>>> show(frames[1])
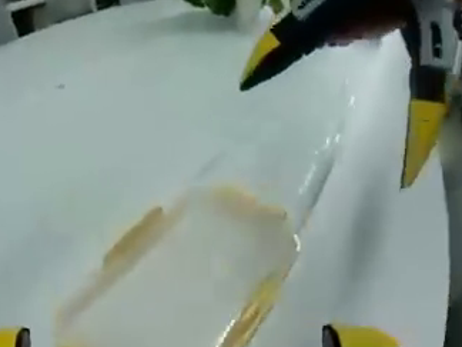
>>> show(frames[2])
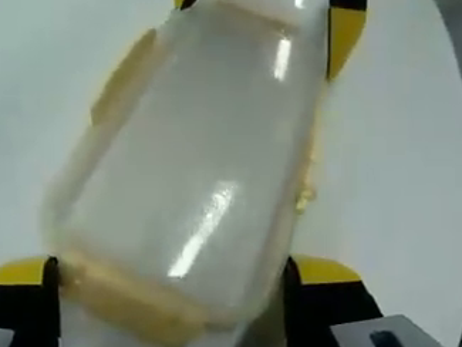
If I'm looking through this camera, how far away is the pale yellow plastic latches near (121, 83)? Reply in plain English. The distance from the camera to the pale yellow plastic latches near (121, 83) is 15.8 centimeters.
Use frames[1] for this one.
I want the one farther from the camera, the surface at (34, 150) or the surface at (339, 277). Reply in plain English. Comparing the surface at (34, 150) with the surface at (339, 277), the object at greater depth is the surface at (34, 150).
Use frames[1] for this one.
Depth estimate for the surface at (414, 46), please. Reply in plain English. The estimated depth of the surface at (414, 46) from the camera is 14.7 centimeters.
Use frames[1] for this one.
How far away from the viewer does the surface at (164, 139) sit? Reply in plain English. As far as I can tell, the surface at (164, 139) is 33.5 centimeters from the camera.
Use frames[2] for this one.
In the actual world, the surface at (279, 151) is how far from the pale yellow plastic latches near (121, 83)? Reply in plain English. Measured in 3D, the distance from the surface at (279, 151) to the pale yellow plastic latches near (121, 83) is 9.6 centimeters.
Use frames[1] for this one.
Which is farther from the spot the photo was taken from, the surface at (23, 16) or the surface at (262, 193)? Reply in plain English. Measured from the camera, the farther of the surface at (23, 16) and the surface at (262, 193) is the surface at (23, 16).
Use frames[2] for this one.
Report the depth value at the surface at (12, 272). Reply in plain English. The depth of the surface at (12, 272) is 8.1 centimeters.
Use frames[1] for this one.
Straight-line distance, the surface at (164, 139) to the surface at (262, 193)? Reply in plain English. Straight-line distance, the surface at (164, 139) to the surface at (262, 193): 12.9 centimeters.
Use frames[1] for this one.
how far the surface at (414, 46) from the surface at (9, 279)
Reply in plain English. A string stretched from the surface at (414, 46) to the surface at (9, 279) would measure 32.7 centimeters.
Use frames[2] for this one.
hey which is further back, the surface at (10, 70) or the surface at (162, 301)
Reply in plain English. Between the surface at (10, 70) and the surface at (162, 301), the one lying at greater depth is the surface at (10, 70).
